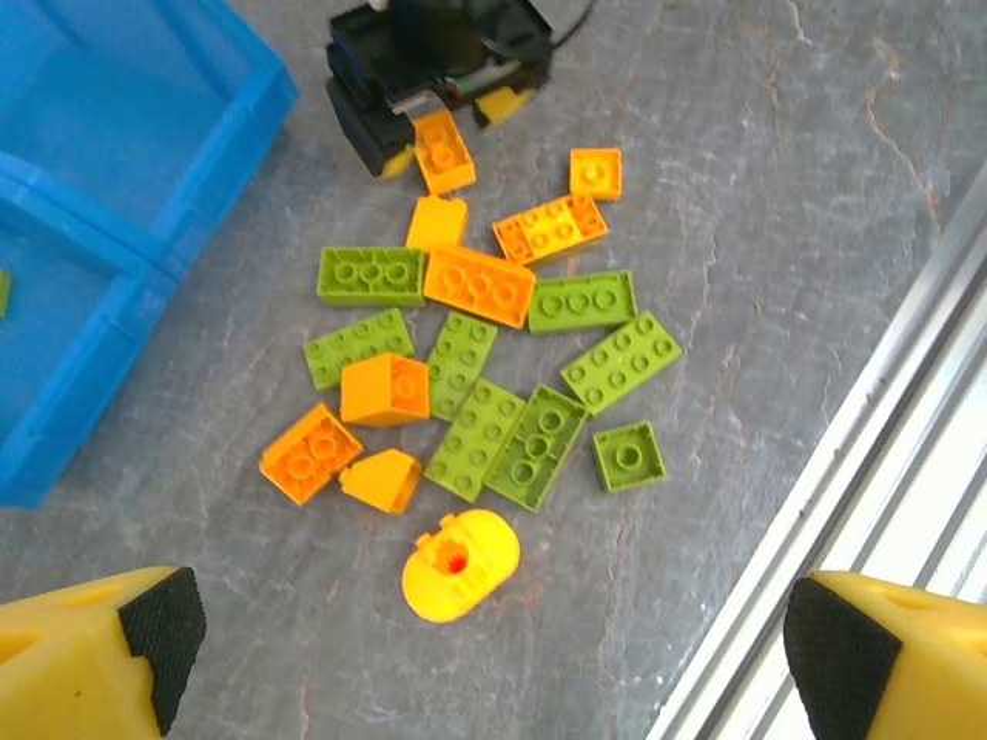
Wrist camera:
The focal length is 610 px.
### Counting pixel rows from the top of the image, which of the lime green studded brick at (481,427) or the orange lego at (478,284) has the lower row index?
the orange lego

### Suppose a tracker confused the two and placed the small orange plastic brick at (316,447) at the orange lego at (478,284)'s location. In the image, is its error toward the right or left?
right

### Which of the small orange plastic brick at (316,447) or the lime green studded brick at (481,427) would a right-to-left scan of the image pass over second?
the small orange plastic brick

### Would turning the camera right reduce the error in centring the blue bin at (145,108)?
no

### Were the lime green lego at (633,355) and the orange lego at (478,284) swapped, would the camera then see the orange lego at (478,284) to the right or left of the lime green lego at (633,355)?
right

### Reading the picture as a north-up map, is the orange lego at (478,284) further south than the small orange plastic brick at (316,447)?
no

